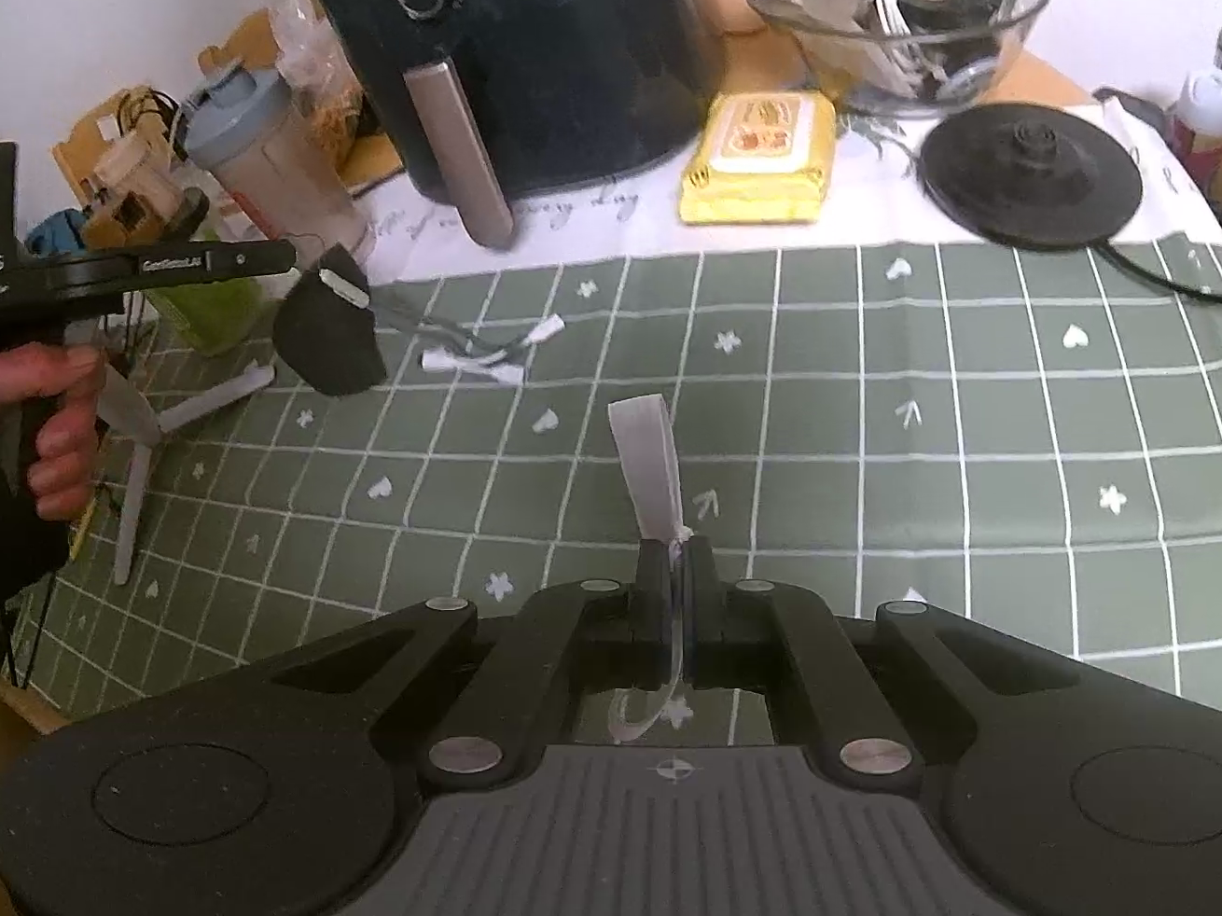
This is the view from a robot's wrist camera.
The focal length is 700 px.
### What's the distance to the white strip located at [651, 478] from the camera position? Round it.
Maybe 13 cm.

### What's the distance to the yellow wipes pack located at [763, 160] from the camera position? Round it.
Maybe 41 cm.

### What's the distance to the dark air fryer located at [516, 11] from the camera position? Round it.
Maybe 38 cm.

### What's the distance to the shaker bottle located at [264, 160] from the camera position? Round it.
Maybe 43 cm.

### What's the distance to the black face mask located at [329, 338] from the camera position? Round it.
Maybe 41 cm.

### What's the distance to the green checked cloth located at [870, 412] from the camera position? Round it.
Maybe 33 cm.

